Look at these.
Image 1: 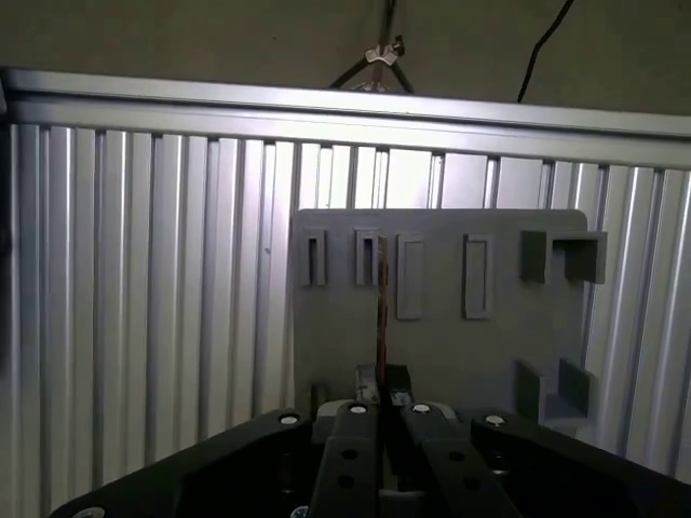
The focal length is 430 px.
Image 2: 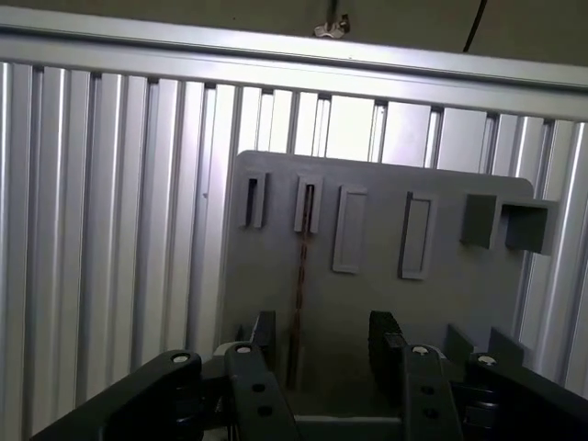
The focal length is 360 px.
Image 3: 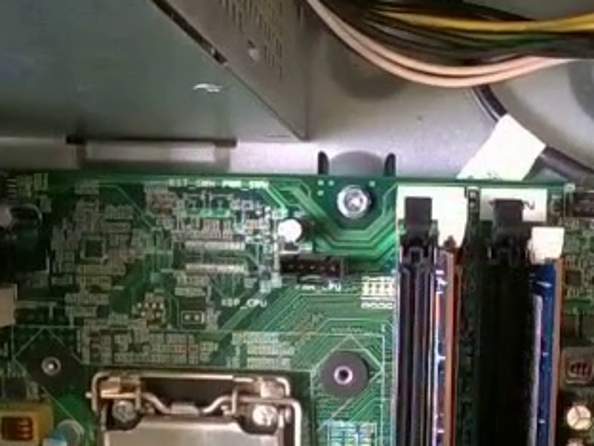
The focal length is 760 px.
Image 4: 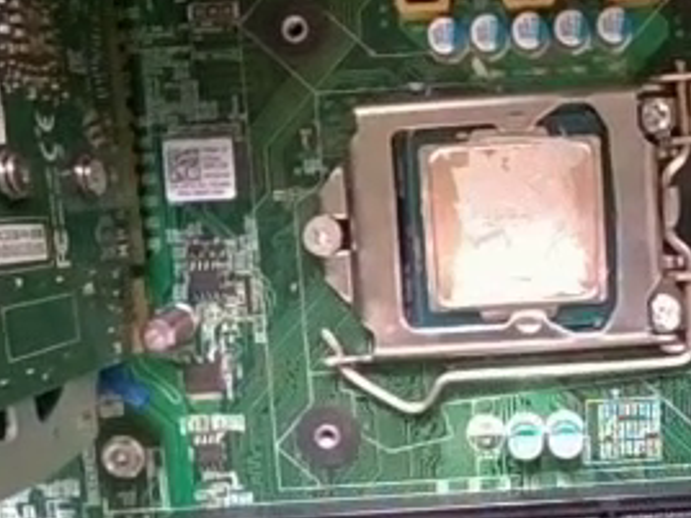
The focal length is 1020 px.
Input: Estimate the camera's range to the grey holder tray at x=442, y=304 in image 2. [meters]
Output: 0.25 metres
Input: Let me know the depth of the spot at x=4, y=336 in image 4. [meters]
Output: 0.14 metres
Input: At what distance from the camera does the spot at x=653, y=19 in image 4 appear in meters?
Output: 0.18 metres
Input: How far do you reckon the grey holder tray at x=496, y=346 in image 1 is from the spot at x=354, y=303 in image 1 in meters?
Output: 0.11 metres
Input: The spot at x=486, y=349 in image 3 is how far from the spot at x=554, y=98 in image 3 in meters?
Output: 0.07 metres
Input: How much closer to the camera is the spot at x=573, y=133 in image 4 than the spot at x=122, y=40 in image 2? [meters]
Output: 0.07 metres
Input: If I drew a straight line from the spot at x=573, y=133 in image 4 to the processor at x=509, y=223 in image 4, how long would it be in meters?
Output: 0.02 metres
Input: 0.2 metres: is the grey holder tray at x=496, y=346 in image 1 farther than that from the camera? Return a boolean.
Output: true
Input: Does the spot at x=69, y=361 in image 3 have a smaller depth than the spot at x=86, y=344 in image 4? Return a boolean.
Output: false
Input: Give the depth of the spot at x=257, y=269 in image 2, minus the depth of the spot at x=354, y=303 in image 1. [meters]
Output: -0.05 metres
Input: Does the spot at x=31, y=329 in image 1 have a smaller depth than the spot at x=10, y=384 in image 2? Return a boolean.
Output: false
